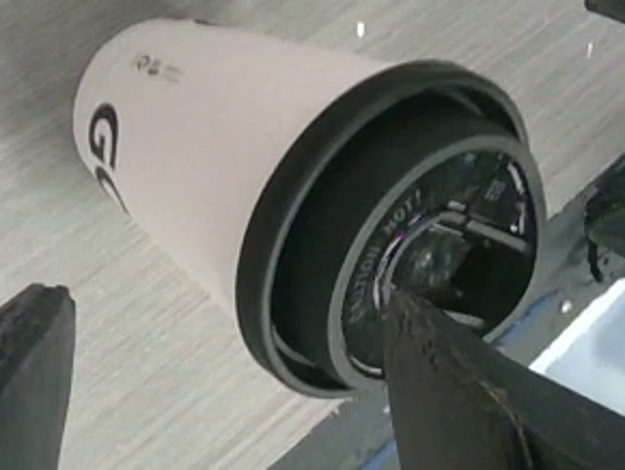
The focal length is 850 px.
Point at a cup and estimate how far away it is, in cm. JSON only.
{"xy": [317, 184], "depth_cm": 18.4}
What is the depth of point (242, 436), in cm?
38.9
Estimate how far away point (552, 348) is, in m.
0.569
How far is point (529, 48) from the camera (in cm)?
41.9
